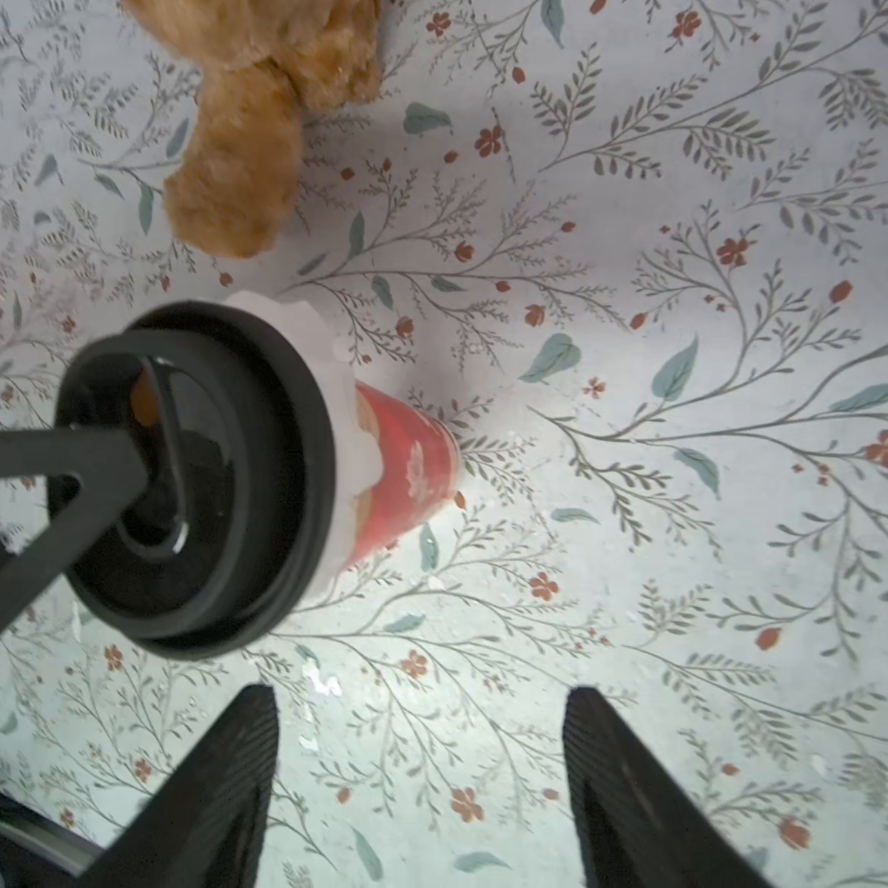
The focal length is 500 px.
1. Forward gap along the gripper's axis between gripper tips and the black lid at <200, 568>?
3 cm
2. For the fingers to point straight at the black lid at <200, 568>, how much horizontal and vertical travel is needed?
left 5 cm and up 1 cm
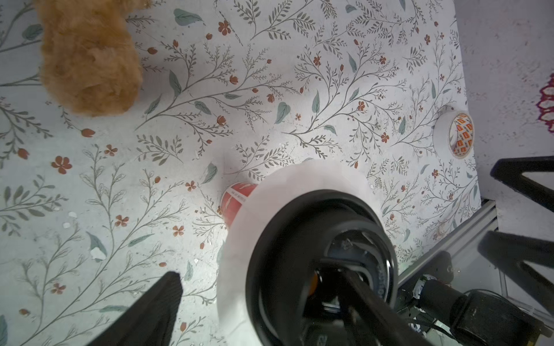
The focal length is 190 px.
3. Forward gap along the gripper's axis between gripper tips and the brown plush toy?
11 cm
4. For the fingers to point straight at the brown plush toy, how much horizontal and vertical travel is needed?
left 14 cm and up 9 cm
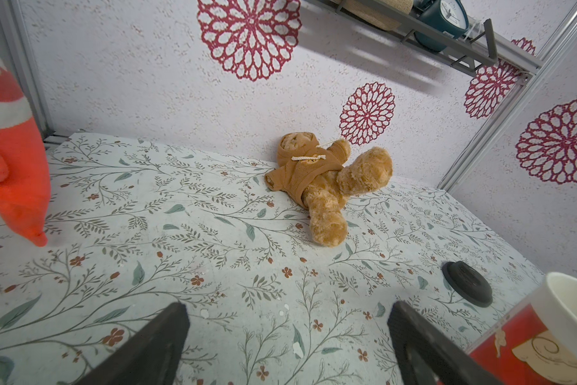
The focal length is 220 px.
5. Forward gap along the gripper's axis between gripper tips and the cup?
3 cm
6. For the fingers to point straight at the cup, how much horizontal and vertical travel is needed?
right 18 cm and down 8 cm
